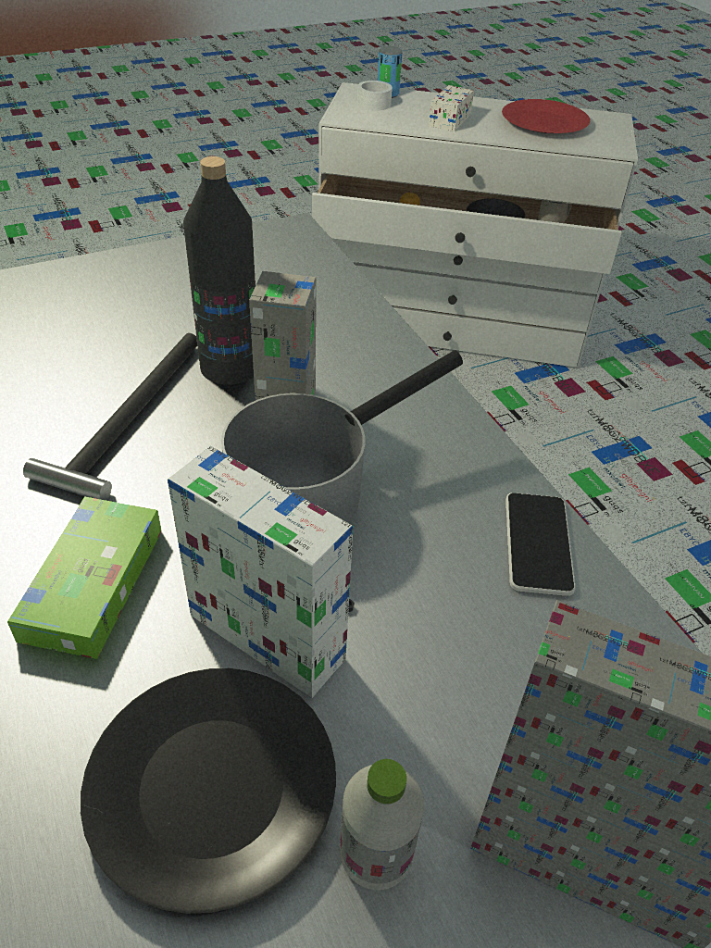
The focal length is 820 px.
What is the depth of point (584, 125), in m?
2.233
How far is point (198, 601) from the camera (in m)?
0.863
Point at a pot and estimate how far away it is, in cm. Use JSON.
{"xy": [317, 439], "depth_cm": 107.3}
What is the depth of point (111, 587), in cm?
87.4
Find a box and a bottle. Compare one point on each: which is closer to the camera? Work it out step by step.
Box: at (86, 578), depth ~ 88.1 cm
Bottle: at (220, 276), depth ~ 106.5 cm
Depths: 88.1 < 106.5
Closer to the camera: box
